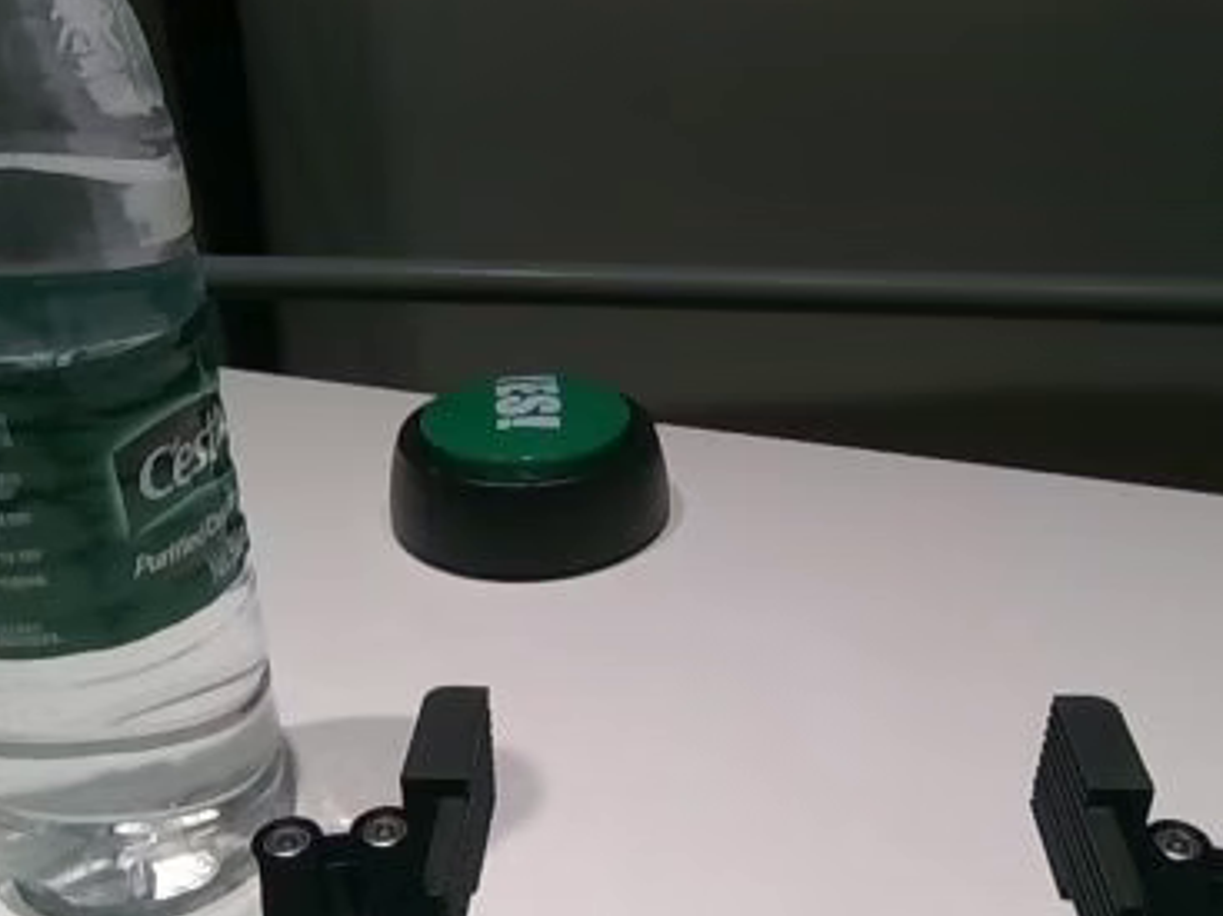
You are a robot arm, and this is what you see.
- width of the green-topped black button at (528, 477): 80 millimeters.
